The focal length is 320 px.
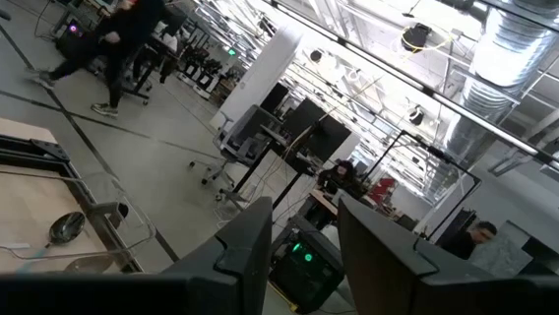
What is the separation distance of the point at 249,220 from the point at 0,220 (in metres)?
0.575

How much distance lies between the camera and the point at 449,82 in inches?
184.04

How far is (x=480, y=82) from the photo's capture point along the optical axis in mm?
3381

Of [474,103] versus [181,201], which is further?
[474,103]

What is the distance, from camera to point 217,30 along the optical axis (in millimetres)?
5461

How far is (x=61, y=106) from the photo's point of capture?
3.219 m

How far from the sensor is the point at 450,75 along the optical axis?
452.7 cm

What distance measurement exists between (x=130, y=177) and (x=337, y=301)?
2386mm

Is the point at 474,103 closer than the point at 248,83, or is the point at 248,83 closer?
the point at 474,103

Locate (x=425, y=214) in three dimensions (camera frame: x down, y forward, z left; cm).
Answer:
(79.1, 450.2, -203.8)

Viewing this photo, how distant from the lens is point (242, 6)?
5335 mm

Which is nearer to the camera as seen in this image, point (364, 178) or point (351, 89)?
point (364, 178)

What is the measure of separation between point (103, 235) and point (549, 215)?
5.856 metres

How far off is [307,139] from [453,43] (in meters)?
2.202

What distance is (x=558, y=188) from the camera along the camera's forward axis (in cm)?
465.6

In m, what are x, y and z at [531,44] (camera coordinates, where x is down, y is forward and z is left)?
(-0.864, 2.461, -1.936)

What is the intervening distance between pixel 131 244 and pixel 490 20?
3.072 m

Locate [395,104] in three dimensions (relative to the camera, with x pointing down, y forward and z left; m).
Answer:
(-0.846, 5.177, -1.858)

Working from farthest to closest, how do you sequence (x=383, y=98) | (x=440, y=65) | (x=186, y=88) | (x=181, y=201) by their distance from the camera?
(x=186, y=88), (x=383, y=98), (x=440, y=65), (x=181, y=201)

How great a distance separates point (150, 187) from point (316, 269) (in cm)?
169.3

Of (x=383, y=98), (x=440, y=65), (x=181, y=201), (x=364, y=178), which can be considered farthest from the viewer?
(x=383, y=98)

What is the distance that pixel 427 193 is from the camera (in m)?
4.546

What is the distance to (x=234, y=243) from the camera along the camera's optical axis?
71mm
